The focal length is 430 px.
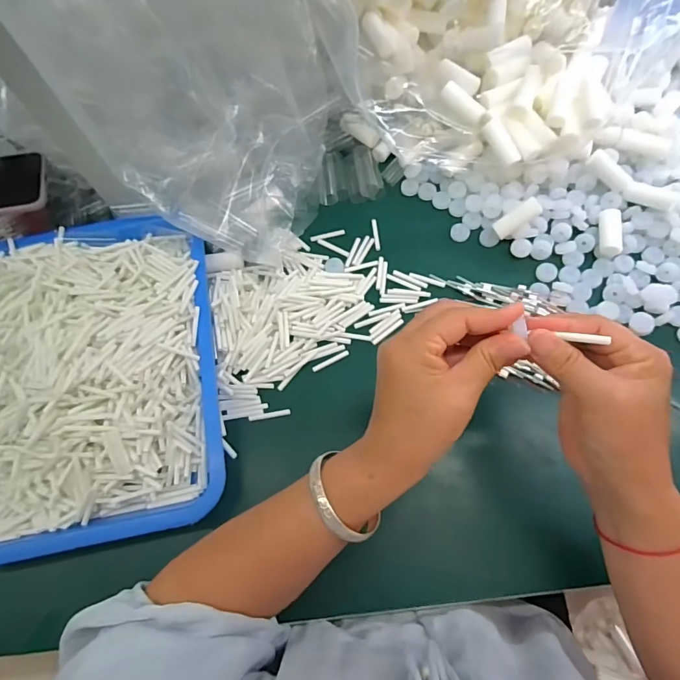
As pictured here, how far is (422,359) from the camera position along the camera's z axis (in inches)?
9.72

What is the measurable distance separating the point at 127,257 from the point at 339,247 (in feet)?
0.749

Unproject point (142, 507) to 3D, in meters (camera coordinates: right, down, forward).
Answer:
(-0.177, 0.150, 0.382)

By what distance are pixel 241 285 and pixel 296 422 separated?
157 mm

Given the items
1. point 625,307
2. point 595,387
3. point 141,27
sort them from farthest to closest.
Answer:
point 141,27 → point 625,307 → point 595,387

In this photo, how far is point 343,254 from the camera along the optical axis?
1.579 feet

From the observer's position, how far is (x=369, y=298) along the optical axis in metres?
0.458

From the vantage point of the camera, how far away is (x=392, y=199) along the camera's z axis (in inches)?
19.98

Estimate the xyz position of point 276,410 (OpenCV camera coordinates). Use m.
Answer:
(-0.063, 0.070, 0.422)

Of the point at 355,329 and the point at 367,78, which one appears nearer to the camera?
the point at 355,329

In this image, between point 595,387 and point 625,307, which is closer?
point 595,387

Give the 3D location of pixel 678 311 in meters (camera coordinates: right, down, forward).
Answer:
(0.338, -0.029, 0.426)

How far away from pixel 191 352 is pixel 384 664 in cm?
29.6

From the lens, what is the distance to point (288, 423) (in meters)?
0.422

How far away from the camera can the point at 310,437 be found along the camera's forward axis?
424 mm

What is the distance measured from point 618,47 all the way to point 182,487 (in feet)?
2.009

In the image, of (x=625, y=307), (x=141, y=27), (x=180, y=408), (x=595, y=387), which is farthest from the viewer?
(x=141, y=27)

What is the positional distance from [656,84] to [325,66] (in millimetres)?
387

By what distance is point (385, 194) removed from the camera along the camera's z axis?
1.666 feet

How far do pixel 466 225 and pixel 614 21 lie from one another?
0.807ft

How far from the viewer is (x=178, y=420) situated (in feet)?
1.288

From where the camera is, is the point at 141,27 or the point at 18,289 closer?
the point at 18,289

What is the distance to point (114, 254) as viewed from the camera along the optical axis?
456 millimetres
